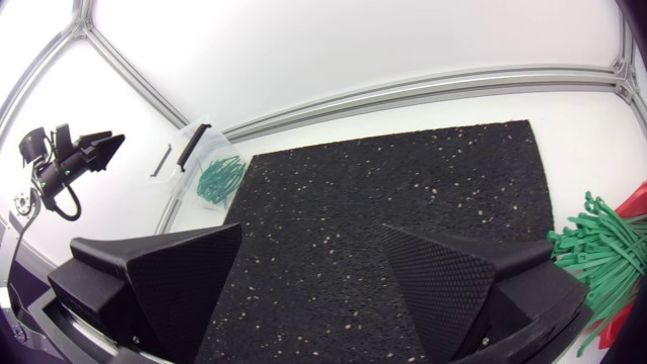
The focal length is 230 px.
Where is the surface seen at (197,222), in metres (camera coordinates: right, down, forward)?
(-0.328, 0.148, 0.577)

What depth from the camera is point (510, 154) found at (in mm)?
231

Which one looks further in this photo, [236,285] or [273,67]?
[273,67]

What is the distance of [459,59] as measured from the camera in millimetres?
321

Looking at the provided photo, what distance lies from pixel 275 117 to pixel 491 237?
0.54 m

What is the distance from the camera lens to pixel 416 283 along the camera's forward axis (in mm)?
72

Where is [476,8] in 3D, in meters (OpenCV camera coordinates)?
(0.260, -0.259, 0.227)

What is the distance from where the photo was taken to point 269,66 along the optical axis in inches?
18.72

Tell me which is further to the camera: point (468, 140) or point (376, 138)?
point (376, 138)

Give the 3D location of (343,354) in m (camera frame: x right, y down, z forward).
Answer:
(0.035, 0.223, 0.211)

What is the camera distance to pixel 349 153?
0.40 meters

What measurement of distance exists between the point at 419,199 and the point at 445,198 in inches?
1.44

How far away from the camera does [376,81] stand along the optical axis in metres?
0.43

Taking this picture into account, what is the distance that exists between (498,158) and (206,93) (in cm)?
71.9

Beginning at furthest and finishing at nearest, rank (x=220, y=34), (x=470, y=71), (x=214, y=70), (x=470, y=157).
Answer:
1. (x=214, y=70)
2. (x=220, y=34)
3. (x=470, y=71)
4. (x=470, y=157)

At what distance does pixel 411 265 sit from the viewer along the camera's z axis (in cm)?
7.5

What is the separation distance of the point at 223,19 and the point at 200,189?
14.78 inches

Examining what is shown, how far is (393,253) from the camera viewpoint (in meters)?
0.09

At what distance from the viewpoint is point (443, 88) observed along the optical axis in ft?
1.13

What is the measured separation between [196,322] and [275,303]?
28.5cm

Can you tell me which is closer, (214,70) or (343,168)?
(343,168)

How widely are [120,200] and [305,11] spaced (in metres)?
0.77

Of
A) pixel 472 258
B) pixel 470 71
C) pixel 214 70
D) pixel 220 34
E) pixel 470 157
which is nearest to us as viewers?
pixel 472 258
